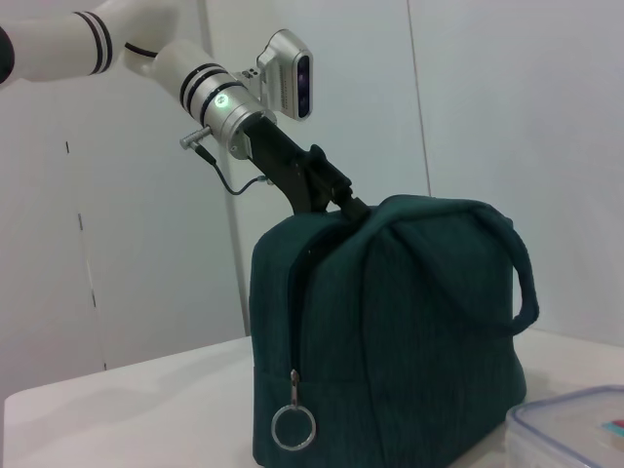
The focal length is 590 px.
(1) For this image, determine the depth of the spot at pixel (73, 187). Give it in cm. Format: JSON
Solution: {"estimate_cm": 116}
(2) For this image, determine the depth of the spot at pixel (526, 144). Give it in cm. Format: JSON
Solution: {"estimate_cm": 64}
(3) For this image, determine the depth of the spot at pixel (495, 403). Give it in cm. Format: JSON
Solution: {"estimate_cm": 45}
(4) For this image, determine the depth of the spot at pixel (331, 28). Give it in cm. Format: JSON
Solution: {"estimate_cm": 88}
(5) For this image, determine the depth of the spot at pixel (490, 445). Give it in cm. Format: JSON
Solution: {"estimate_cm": 44}
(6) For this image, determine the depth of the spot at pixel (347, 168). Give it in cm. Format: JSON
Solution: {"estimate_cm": 92}
